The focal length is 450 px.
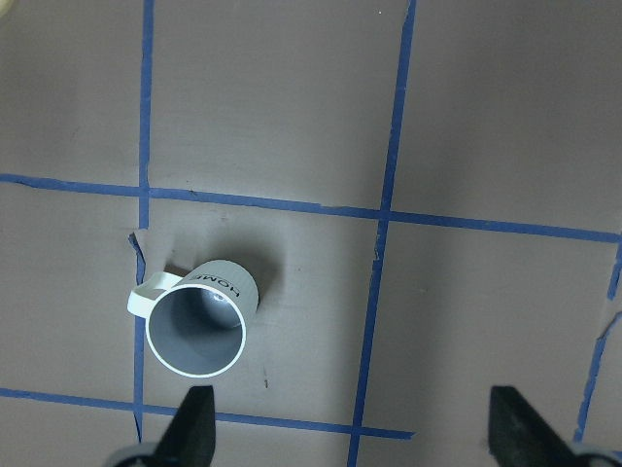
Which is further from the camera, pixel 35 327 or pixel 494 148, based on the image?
pixel 35 327

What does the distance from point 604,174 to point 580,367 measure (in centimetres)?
20.1

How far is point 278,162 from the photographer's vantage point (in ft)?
1.451

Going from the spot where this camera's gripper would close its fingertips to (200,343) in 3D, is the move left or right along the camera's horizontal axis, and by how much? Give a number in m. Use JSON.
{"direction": "left", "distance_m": 0.120}

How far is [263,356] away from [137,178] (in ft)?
0.736

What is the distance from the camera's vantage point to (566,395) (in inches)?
18.83

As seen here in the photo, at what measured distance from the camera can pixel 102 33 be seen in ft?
1.390

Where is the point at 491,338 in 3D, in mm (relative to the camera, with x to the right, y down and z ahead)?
(185, 107, 469)

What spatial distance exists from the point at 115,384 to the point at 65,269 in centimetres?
13.6

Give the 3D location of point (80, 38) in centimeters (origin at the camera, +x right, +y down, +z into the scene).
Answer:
(-22.1, -18.6, 42.5)

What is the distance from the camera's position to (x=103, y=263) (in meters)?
0.465

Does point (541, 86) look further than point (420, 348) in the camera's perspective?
No

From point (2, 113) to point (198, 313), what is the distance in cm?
27.5

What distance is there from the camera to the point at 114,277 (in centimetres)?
46.8

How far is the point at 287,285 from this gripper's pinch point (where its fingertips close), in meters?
0.307

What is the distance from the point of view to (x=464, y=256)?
45.4 centimetres

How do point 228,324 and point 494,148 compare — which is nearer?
point 494,148

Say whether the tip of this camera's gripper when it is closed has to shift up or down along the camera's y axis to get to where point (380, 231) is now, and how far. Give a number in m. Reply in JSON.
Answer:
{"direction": "up", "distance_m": 0.062}

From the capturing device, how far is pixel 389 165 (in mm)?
440

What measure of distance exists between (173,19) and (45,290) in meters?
0.304

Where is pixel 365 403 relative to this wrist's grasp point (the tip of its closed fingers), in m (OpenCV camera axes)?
(0.044, 0.124, 0.326)

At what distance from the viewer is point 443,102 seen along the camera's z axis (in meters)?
0.428

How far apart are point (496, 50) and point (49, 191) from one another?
1.493ft

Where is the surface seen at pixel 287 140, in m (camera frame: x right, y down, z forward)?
(-0.026, -0.092, 0.438)

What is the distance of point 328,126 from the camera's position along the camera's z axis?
43.5cm
